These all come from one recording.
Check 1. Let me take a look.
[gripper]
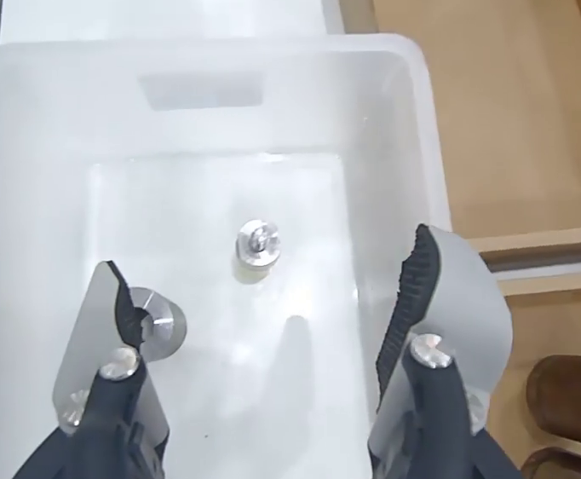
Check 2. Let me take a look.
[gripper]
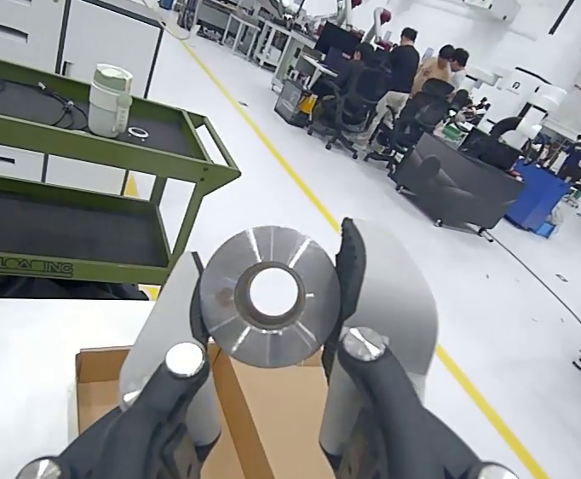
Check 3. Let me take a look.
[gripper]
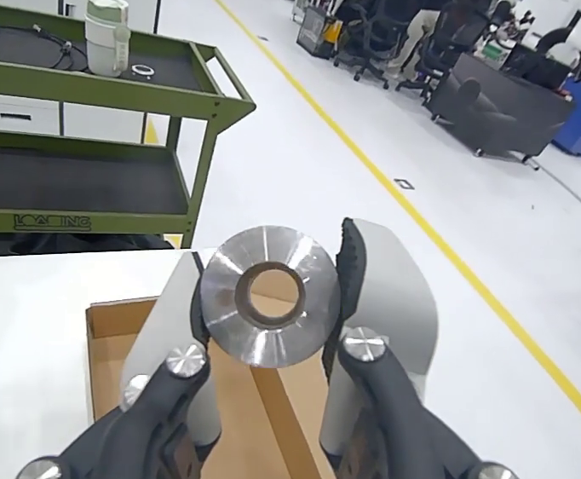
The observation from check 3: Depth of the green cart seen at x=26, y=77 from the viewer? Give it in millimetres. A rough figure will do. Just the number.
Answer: 707
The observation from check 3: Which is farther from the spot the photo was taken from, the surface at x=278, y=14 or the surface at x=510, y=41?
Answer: surface at x=278, y=14
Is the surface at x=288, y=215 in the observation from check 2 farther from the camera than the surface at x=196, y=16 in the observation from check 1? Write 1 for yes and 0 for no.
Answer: 1
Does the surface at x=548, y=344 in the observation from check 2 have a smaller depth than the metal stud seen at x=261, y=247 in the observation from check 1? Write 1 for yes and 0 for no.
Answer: 0
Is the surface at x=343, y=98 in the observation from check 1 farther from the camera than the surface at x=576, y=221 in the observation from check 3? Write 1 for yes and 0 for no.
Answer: 0
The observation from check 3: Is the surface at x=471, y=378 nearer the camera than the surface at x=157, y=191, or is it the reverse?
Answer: surface at x=157, y=191
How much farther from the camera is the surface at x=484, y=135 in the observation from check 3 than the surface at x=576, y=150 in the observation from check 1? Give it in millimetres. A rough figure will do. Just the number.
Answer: 3123
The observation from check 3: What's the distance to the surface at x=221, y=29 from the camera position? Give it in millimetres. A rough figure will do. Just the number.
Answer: 3822
